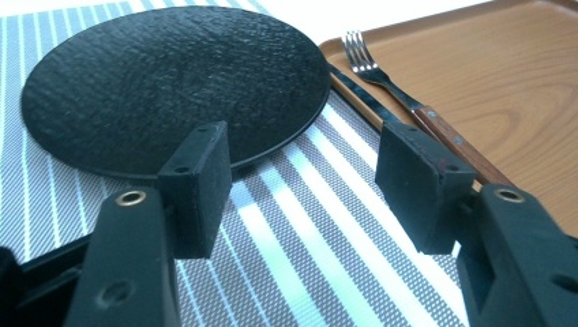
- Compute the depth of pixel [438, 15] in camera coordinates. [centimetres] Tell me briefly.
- About 29.5 centimeters from the camera.
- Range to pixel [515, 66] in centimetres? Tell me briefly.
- Close to 26.3 centimeters.
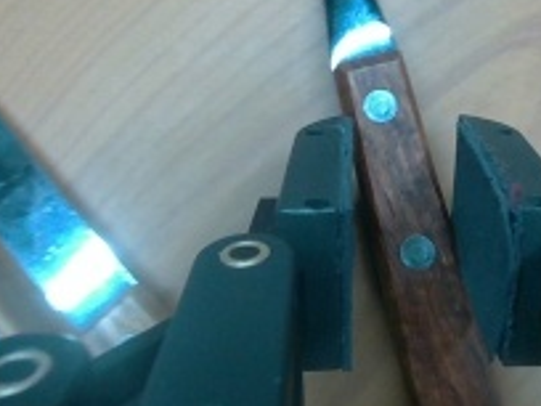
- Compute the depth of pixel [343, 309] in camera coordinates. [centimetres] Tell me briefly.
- About 8.6 centimeters from the camera.
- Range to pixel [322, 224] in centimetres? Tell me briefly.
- Close to 8.3 centimeters.
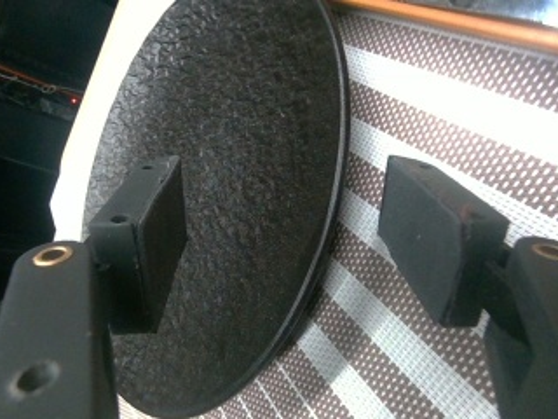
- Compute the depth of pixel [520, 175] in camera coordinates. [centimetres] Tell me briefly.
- About 12.1 centimeters from the camera.
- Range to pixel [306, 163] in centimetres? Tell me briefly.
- Close to 16.6 centimeters.
